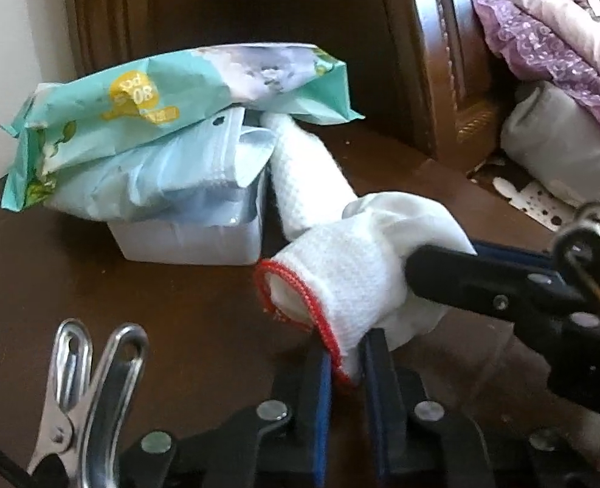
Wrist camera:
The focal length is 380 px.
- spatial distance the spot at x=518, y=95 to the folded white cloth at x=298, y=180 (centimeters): 29.7
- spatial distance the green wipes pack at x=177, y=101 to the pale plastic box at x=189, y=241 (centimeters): 6.3
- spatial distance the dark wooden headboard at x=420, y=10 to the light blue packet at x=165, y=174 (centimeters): 20.2
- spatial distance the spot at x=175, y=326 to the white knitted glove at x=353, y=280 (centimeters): 8.4
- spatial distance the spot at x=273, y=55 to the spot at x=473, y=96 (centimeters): 21.9
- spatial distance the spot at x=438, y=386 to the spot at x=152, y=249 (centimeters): 14.2
